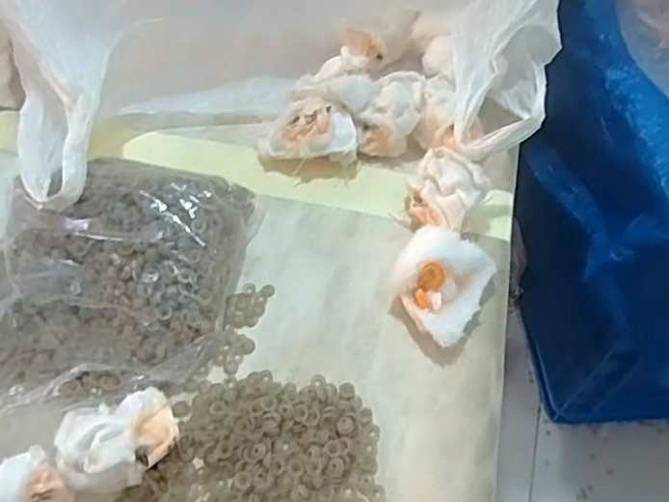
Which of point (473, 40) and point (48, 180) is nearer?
point (48, 180)

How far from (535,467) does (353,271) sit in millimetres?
771

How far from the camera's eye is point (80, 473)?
1.002 ft

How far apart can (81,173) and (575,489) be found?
0.93m

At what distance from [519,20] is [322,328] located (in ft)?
0.87

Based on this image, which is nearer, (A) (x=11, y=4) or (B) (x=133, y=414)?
(B) (x=133, y=414)

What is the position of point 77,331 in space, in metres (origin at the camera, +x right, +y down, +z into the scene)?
(-0.152, 0.048, 0.363)

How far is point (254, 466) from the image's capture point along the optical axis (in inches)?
12.87

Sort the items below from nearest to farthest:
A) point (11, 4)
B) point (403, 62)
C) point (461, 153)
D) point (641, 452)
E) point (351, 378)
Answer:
1. point (351, 378)
2. point (461, 153)
3. point (11, 4)
4. point (403, 62)
5. point (641, 452)

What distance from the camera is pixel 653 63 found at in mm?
751

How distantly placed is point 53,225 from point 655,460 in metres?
1.01

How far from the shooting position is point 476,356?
1.198ft

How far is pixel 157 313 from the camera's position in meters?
0.36

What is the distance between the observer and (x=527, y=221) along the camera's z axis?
109.1 centimetres

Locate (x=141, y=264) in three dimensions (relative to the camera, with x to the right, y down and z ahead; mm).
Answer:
(-117, 8, 371)

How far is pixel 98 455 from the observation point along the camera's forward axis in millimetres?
306

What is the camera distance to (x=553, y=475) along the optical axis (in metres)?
1.00

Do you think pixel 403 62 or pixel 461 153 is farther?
pixel 403 62

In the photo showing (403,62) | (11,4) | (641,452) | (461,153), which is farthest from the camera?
(641,452)

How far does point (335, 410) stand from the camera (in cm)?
34.5

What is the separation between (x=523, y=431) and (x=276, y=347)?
80.6cm

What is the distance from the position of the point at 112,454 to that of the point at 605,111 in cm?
69.8

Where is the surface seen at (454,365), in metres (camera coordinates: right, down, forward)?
(0.071, 0.068, 0.363)
